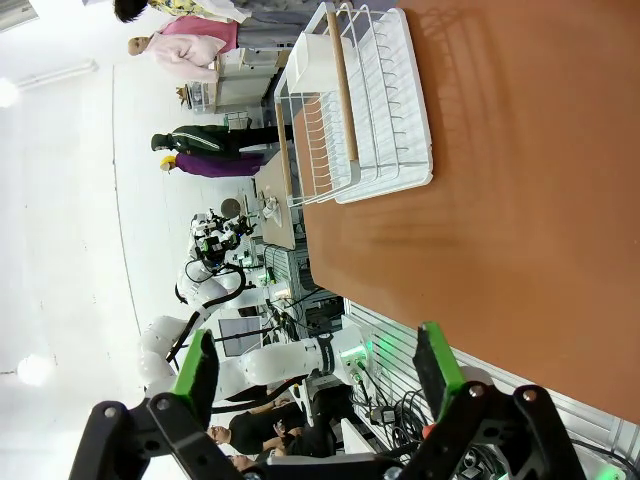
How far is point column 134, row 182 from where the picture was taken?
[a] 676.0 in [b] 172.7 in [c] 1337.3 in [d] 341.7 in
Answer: b
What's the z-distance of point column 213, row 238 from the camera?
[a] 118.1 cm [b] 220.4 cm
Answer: a
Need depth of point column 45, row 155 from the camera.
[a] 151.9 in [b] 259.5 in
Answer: a
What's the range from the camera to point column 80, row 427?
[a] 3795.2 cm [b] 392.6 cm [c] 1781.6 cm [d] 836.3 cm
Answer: b
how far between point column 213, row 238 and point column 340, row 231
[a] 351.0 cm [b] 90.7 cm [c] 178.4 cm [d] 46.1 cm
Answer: d
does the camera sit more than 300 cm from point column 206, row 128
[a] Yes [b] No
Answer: a
